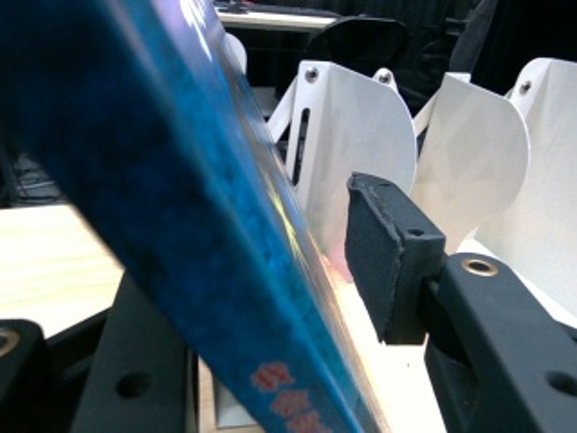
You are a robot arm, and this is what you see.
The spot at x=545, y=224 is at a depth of 12.8 in.
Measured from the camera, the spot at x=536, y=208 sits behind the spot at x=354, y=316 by 1.7 in.
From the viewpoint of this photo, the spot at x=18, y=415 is 2.0 in away.
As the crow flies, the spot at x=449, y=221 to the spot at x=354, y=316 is 4.2 in.
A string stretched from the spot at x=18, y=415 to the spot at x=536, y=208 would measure 14.5 in.
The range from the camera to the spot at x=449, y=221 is 12.2 in.
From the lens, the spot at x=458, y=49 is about 52.4 in away.
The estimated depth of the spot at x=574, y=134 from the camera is 11.7 in.
